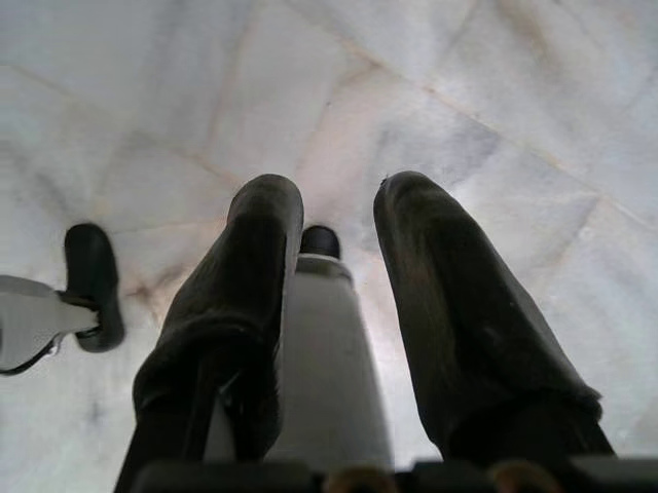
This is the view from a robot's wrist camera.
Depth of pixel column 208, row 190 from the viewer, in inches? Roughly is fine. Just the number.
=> 23
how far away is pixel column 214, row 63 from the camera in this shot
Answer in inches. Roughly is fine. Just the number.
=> 22
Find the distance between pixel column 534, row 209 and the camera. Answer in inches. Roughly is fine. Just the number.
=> 23
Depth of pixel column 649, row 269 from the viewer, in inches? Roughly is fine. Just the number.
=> 24
